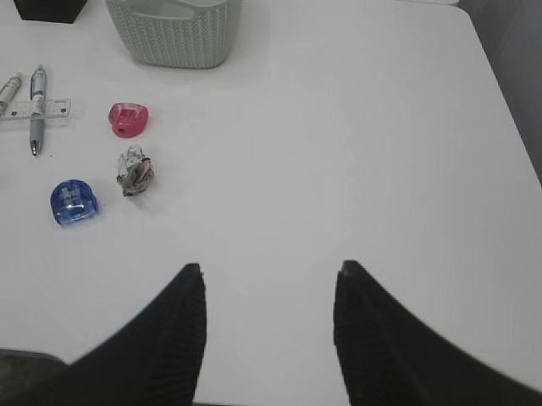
The off-center distance of the pink sharpener at (129, 117) from the gripper centerline is 141 millimetres to the left.
Seen from the wrist camera, the blue pencil sharpener at (74, 203) is offset from the fingertips by 170 millimetres to the left.
To be level with the blue pencil sharpener at (74, 203), the gripper must still advance 240 millimetres.
